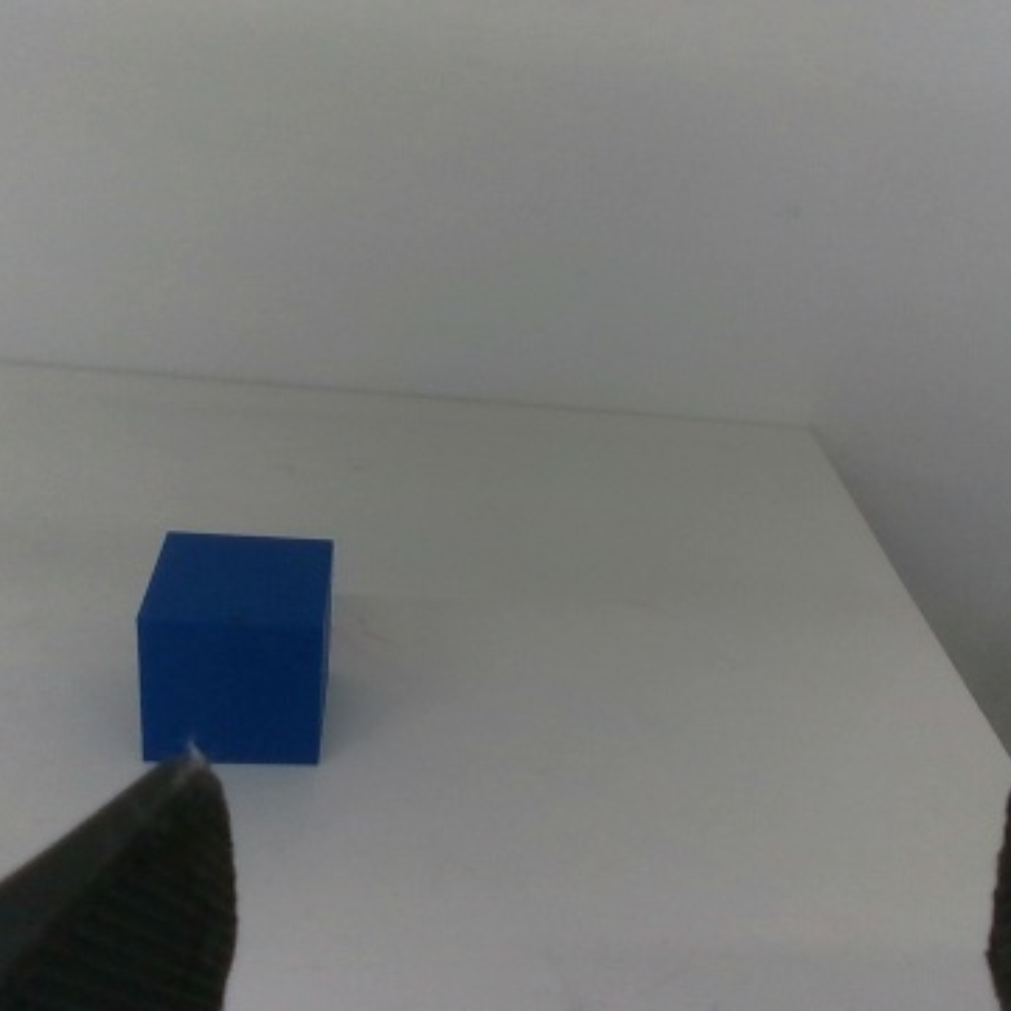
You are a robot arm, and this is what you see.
Question: Before I do anything, I need to know how wide the blue cube is. Answer in inches.
Answer: 2.1

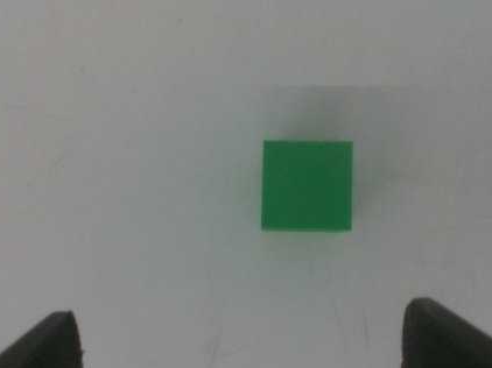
Question: Before I do anything, I need to know how wide the green cube is. Answer in inches.
Answer: 1.9

